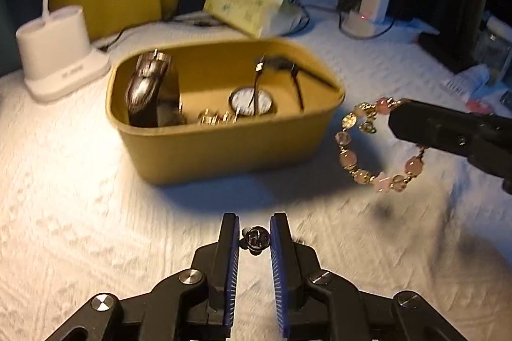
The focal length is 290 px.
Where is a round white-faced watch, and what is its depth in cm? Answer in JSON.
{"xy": [242, 100], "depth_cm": 25.0}
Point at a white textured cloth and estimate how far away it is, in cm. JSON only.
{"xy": [44, 225], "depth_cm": 15.3}
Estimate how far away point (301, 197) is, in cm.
19.6
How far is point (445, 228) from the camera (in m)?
0.179
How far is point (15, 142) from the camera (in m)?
0.203
